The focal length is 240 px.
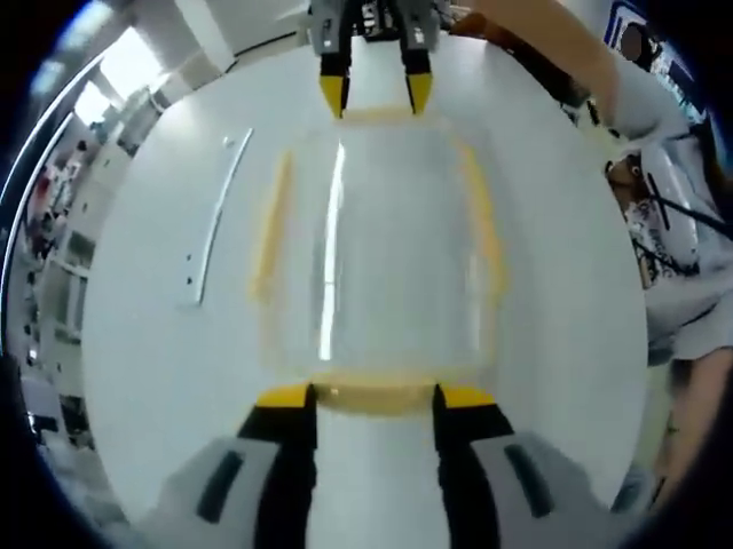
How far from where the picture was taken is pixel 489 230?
0.21 meters

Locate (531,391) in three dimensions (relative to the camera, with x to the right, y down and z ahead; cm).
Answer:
(14.6, 10.6, 16.4)

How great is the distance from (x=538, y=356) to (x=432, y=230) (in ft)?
0.52

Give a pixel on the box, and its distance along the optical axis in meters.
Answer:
[378, 246], 0.223 meters

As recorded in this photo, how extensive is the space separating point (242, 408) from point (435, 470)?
193 millimetres

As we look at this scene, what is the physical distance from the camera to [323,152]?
272 millimetres

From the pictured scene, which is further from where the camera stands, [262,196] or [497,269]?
[262,196]

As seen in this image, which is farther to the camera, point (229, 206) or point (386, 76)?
point (386, 76)

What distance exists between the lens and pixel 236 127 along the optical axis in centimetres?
33.3

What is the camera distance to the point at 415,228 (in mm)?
224

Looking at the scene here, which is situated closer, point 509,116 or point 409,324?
point 409,324

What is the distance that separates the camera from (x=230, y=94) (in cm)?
40.6

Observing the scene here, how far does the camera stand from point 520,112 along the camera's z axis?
26.7 cm

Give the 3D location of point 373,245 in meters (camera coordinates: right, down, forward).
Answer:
(0.003, -0.027, 0.224)

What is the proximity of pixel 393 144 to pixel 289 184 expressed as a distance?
0.441ft

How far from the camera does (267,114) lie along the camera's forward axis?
1.074ft

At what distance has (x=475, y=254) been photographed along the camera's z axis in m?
0.21

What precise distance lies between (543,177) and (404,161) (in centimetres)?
17.8
